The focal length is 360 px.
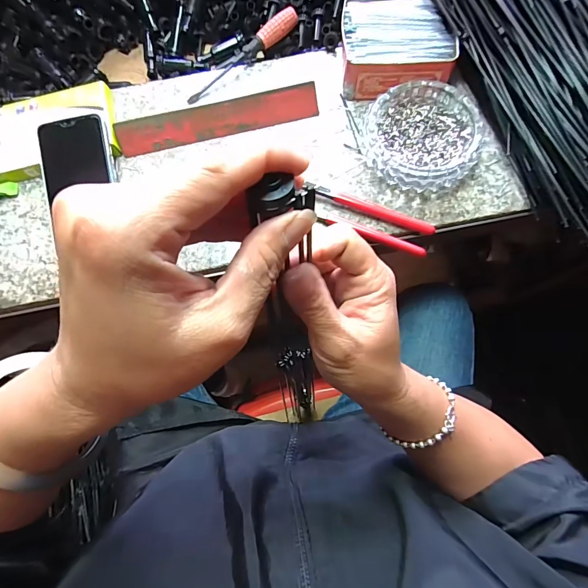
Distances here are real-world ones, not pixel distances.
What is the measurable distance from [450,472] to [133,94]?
528 millimetres

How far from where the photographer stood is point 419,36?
15.53 inches

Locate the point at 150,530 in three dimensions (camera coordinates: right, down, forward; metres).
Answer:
(-0.098, 0.162, 0.242)

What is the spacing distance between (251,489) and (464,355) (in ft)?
1.134

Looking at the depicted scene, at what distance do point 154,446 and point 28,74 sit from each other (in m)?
0.493

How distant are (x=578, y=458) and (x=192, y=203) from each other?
1210 millimetres

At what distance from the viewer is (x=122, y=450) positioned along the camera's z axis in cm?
45.9

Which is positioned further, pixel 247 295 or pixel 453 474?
pixel 453 474

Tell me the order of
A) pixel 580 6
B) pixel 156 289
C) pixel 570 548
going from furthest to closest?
pixel 580 6 → pixel 570 548 → pixel 156 289

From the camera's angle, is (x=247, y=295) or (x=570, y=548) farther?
(x=570, y=548)

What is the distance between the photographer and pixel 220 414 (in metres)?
0.467

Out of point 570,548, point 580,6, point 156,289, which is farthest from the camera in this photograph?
point 580,6

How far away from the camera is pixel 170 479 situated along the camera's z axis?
0.304m

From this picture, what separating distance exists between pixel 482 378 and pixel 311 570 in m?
1.075

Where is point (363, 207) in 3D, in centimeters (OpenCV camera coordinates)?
(7.4, -9.3, 38.1)

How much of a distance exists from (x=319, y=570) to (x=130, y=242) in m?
0.223

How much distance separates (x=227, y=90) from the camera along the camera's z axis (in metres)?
0.440

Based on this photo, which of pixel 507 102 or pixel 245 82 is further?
pixel 245 82

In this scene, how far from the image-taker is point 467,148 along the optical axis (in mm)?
373

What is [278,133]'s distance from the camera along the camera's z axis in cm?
41.6

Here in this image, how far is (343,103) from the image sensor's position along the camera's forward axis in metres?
0.425

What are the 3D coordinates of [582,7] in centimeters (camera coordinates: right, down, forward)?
(27.1, -26.9, 33.5)

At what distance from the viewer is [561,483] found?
254mm
